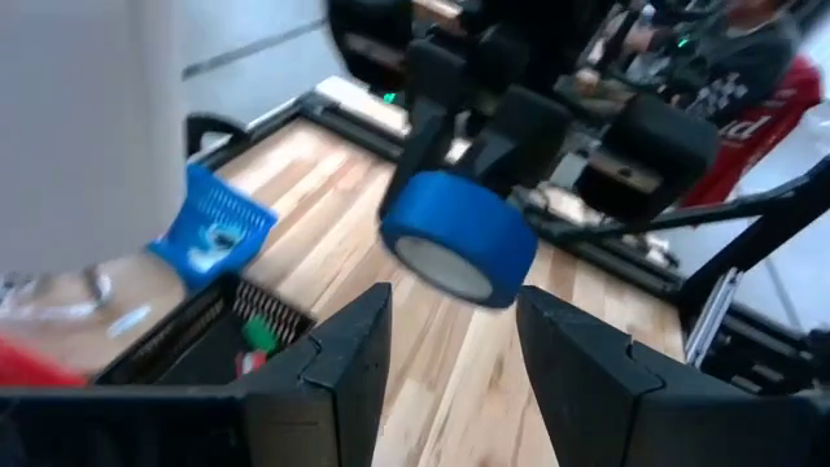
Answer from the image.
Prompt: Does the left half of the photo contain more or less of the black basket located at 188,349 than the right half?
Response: more

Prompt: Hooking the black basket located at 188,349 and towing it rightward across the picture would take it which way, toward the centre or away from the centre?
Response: toward the centre

